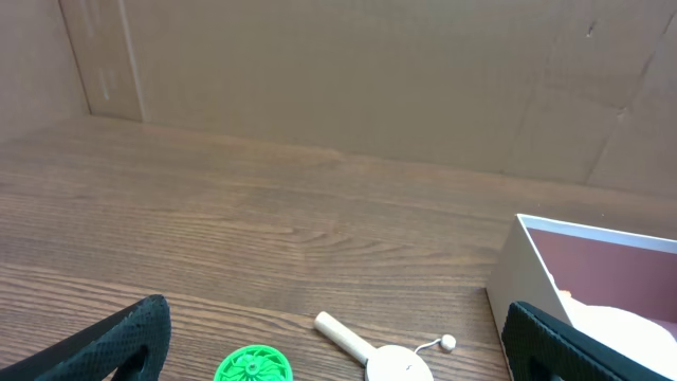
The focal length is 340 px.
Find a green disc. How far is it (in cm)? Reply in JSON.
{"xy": [257, 363], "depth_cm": 23.3}
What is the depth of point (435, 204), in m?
0.492
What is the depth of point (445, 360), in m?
0.277
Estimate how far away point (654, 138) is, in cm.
55.2
